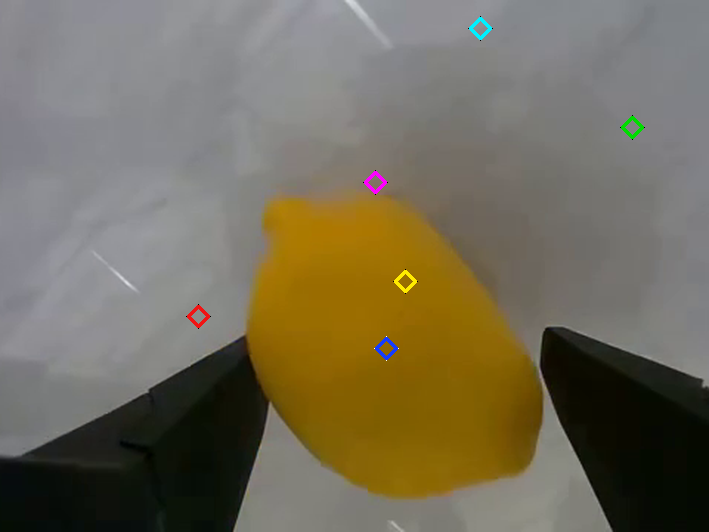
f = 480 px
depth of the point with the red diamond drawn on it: 0.134 metres
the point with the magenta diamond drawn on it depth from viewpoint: 0.116 metres
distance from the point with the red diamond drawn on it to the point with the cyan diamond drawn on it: 0.101 metres
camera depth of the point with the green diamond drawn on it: 0.106 metres
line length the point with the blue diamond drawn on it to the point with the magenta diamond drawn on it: 0.048 metres
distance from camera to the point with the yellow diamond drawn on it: 0.084 metres
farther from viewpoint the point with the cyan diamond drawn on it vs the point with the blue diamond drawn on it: the point with the cyan diamond drawn on it
